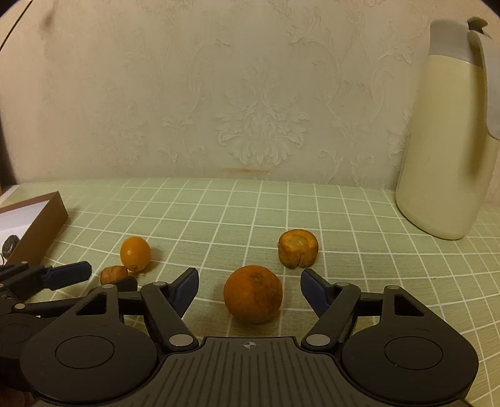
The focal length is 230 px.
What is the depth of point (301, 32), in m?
0.239
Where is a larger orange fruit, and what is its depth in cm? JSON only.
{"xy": [252, 290], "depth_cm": 15.2}
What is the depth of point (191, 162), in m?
0.380
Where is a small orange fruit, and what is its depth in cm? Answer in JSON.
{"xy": [136, 250], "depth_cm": 19.7}
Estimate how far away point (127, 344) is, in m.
0.050
